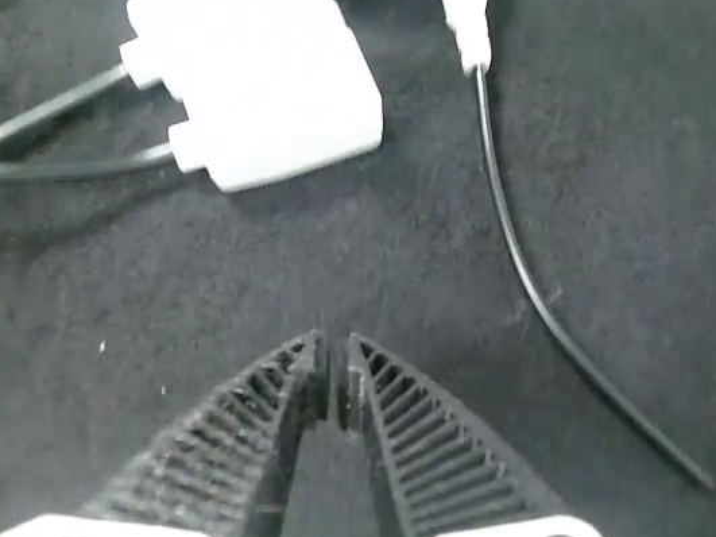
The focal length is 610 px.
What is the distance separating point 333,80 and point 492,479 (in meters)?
0.11

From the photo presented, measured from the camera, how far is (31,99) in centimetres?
17.8

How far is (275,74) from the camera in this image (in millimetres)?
158

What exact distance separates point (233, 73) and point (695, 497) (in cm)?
15.2

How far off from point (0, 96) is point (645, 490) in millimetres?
201

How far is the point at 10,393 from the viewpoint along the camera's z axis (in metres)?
0.15

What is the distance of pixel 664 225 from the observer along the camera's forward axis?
6.29 inches

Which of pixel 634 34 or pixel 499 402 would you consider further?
pixel 634 34

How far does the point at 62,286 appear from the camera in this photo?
162 millimetres

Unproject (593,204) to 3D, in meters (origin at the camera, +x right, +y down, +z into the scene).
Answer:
(0.063, -0.017, 0.162)

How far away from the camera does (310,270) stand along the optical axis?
0.16 m

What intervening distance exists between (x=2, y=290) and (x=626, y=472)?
16.3cm

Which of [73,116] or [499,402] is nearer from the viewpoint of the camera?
[499,402]

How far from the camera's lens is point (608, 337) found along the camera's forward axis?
0.501ft

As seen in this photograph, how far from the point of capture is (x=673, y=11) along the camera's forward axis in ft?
0.58

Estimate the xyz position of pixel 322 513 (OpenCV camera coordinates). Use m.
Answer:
(-0.008, 0.057, 0.145)

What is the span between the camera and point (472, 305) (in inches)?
6.16

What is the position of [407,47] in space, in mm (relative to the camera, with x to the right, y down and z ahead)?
(15, -64, 177)

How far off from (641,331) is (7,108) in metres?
0.18

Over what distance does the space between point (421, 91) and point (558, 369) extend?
85 mm
